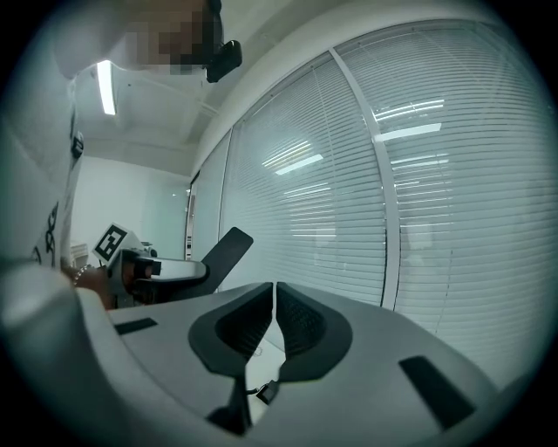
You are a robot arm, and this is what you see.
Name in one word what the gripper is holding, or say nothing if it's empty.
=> Nothing
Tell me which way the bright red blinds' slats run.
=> Horizontally, but the blinds are pale, not red.
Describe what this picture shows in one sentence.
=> A fisheye view over a grey gripper with black fingertips shows a room with blind-covered glass panels, a person at the left and another device bearing a black-and-white square marker.
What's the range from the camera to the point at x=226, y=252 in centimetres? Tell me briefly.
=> Approximately 19.3 centimeters.
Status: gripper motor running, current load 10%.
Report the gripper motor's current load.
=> 10%
